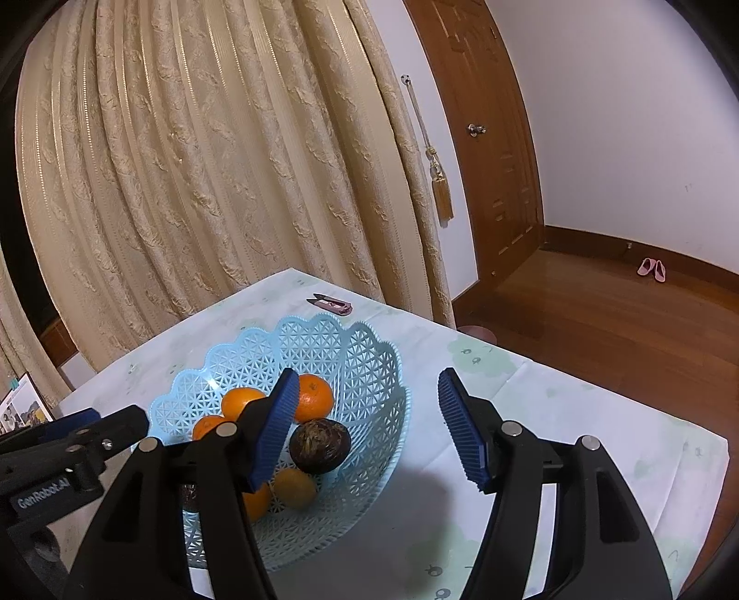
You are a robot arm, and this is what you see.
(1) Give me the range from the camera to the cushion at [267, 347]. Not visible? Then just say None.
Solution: None
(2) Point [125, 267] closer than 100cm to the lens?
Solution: Yep
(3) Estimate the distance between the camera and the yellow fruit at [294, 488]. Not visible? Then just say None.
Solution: The yellow fruit at [294, 488] sits about 13.4cm away.
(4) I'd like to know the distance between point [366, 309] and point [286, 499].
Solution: Straight line: 23.9cm.
